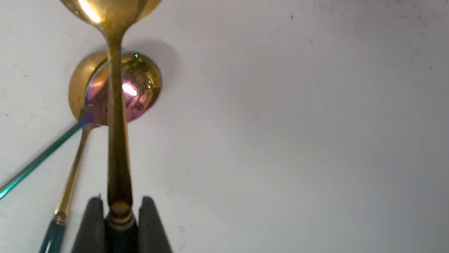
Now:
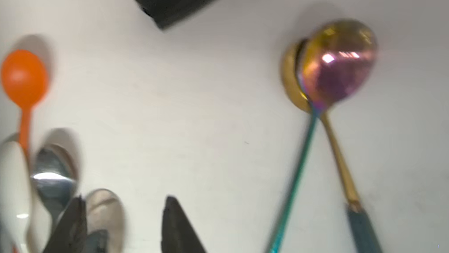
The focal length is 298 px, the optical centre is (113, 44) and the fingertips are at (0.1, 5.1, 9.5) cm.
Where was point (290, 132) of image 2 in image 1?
[51, 127]
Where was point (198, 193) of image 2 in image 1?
out of view
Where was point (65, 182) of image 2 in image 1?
out of view
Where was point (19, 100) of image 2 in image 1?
out of view
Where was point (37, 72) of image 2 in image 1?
out of view
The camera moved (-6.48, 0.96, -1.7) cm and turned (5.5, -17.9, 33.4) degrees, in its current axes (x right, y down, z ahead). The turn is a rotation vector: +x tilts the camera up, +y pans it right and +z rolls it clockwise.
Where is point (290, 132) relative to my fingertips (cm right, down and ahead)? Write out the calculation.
In image 1: (51, 127)
Lens distortion: small
Corrected for the turn = (51, 127) rotated by (-5.5, 17.9, -33.4) degrees = (206, 153)
Parallax in x = 206 − 290 = -84 px
Pixels from centre = 206 − 113 = 93 px
Depth = (focal length × move right − pixels from centre × move ahead) / parallax = (298 × (-6.48) − 93 × (-1.7)) / (-84) = (-1931.04 − (-158.1)) / (-84) = -1772.94 / (-84) = 21.1 cm
Right of the camera ≈ 12.5 cm
Down from the camera ≈ 5.8 cm
Offset = (right, down, depth) − fingertips = (12.5, 5.8, 21.1) − (0.1, 5.1, 9.5) = (12.4, 0.7, 11.6) cm
Between the fingers? no
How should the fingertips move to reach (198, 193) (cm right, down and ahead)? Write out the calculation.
In image 1: out of view, so can't triangulate
Estimated depth ≈ 20.9 cm
Right of the camera ≈ 6.0 cm
Down from the camera ≈ 9.8 cm
Offset = (right, down, depth) − fingertips = (6.0, 9.8, 20.9) − (0.1, 5.1, 9.5) = (5.9, 4.7, 11.4) cm
Between the fingers? no
